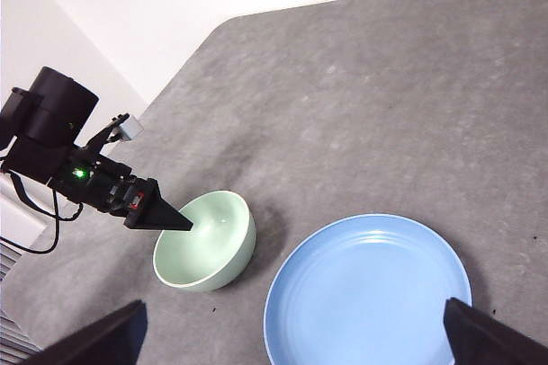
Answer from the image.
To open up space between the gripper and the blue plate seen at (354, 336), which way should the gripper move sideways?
Left

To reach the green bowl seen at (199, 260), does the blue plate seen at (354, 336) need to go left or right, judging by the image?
Left

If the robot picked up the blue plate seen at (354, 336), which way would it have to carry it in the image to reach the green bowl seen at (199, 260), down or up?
Up

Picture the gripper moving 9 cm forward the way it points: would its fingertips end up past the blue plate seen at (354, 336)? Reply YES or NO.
NO

